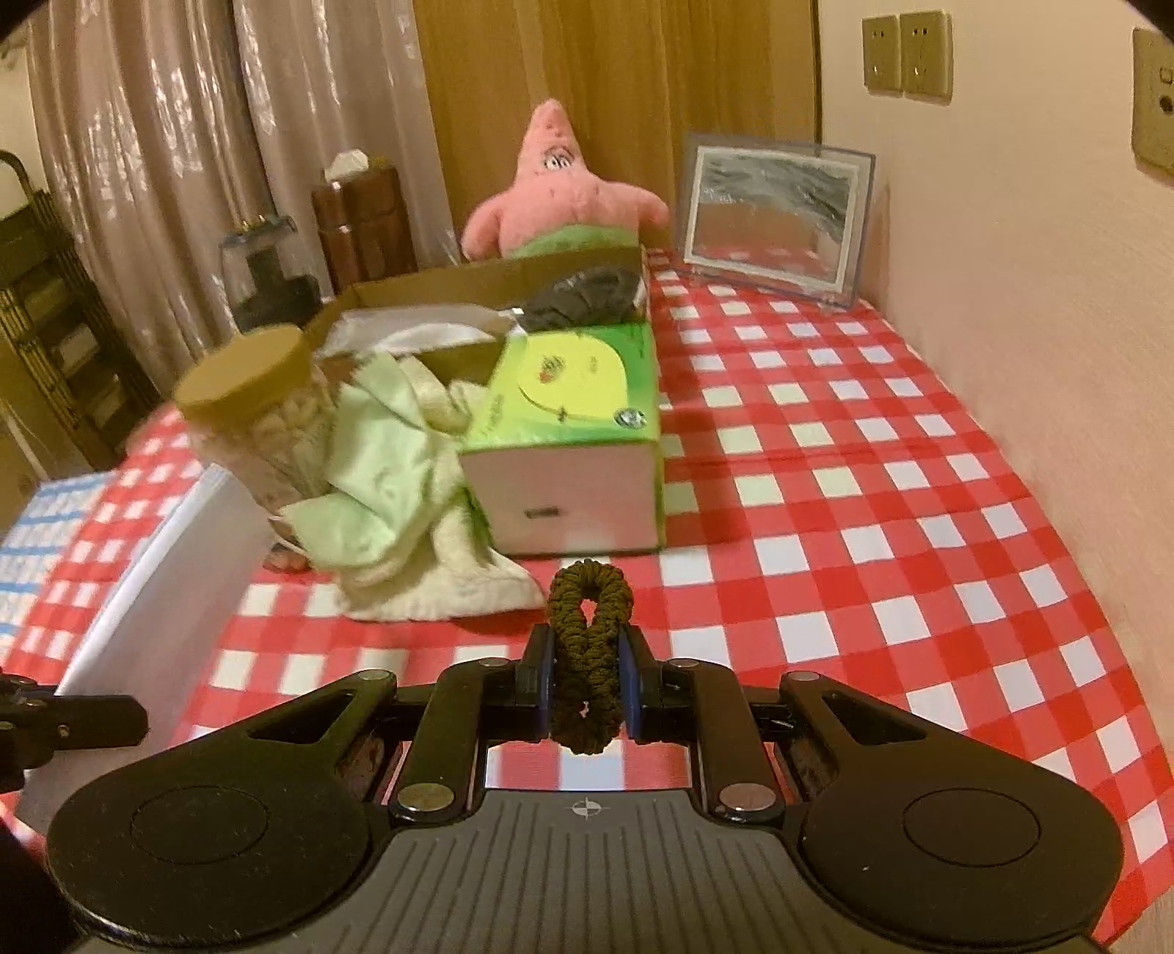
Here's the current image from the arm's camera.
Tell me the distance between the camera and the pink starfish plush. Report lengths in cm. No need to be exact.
51

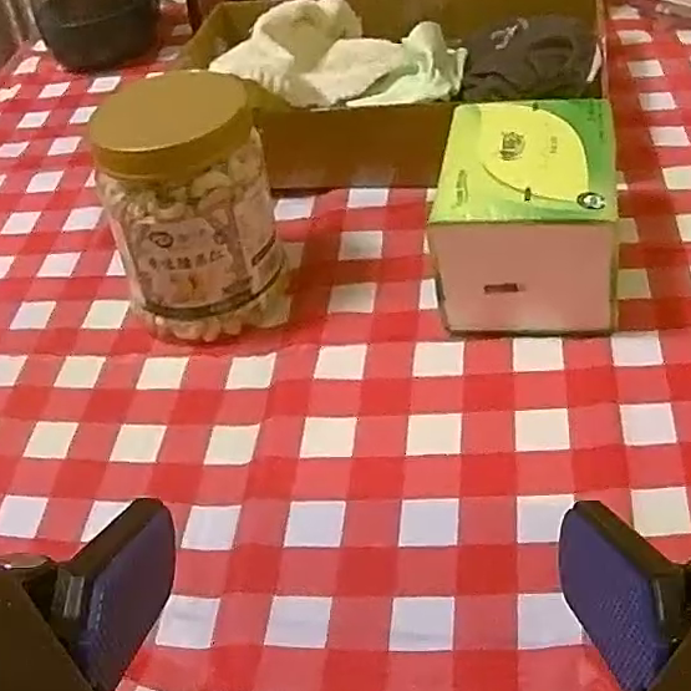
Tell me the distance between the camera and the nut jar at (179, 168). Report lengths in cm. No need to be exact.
48

